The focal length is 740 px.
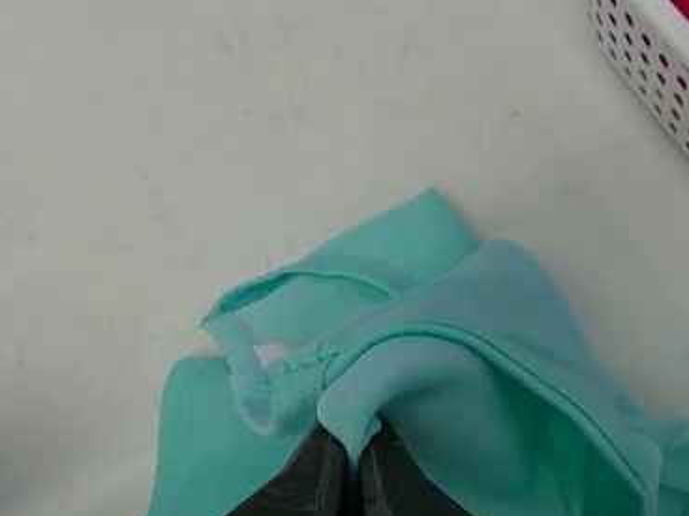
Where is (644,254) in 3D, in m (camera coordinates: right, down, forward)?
(0.131, -0.001, 0.321)

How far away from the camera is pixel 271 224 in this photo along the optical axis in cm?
35.9

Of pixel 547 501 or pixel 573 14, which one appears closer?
pixel 547 501

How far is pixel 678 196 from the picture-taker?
327mm

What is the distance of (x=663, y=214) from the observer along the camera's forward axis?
0.33 meters

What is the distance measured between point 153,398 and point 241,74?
17.2cm

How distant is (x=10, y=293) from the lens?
0.37 m

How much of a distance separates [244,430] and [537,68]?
219 millimetres

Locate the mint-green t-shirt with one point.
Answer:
[509, 389]

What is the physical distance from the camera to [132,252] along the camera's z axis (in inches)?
14.44

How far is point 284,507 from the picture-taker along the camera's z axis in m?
0.09

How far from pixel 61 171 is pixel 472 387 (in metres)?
0.31

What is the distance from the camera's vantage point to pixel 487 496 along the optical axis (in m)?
0.16

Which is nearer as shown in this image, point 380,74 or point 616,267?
point 616,267

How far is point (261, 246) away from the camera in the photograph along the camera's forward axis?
35.5 centimetres

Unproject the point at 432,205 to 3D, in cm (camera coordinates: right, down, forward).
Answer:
(4.0, -2.3, 33.7)

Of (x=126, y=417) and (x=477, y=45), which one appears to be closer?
(x=126, y=417)

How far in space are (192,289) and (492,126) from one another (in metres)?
0.16
